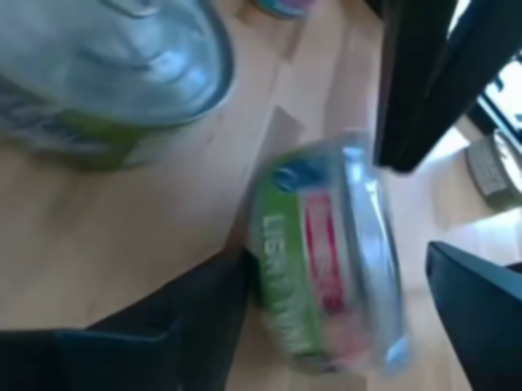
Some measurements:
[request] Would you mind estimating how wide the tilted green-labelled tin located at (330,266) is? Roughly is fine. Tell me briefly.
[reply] Somewhere near 4 cm.
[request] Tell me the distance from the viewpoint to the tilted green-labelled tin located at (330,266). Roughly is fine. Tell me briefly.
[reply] 9 cm from the camera.
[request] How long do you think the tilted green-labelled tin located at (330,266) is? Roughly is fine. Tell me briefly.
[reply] Probably 7 cm.
